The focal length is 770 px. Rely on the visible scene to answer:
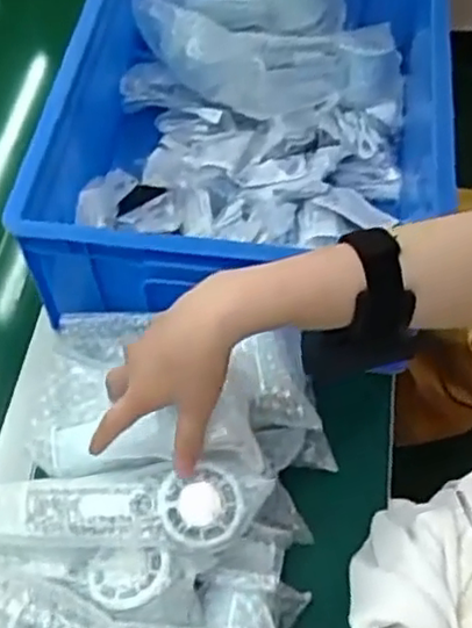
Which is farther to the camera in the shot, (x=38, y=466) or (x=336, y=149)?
(x=336, y=149)

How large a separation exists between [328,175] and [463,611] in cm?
44.9

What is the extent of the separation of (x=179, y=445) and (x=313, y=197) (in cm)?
33.5

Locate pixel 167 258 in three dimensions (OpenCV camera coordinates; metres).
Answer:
(-0.052, -0.043, 0.585)

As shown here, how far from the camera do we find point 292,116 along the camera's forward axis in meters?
0.79

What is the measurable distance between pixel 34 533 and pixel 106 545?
1.95 inches

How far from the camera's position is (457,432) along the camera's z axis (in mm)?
1368

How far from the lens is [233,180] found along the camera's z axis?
789 millimetres

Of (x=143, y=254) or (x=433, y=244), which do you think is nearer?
(x=433, y=244)

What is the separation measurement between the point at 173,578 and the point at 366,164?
0.48m

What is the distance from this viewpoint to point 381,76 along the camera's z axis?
2.706 feet

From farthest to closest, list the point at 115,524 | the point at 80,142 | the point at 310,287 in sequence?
1. the point at 80,142
2. the point at 115,524
3. the point at 310,287

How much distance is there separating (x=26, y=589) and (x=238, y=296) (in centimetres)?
22.1

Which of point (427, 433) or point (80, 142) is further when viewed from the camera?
point (427, 433)

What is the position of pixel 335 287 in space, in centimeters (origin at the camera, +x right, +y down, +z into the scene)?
(5.7, -1.5, 44.8)

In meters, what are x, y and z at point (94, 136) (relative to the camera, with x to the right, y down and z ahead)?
(-0.148, -0.186, 0.796)

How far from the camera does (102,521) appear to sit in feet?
1.67

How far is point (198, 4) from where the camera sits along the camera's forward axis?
0.81 m

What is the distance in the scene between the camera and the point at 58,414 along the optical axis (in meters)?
0.58

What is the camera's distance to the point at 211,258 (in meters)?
0.58

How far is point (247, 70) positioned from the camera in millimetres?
793

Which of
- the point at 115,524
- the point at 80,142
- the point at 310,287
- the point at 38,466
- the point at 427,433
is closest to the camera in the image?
the point at 310,287

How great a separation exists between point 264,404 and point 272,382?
1.8cm
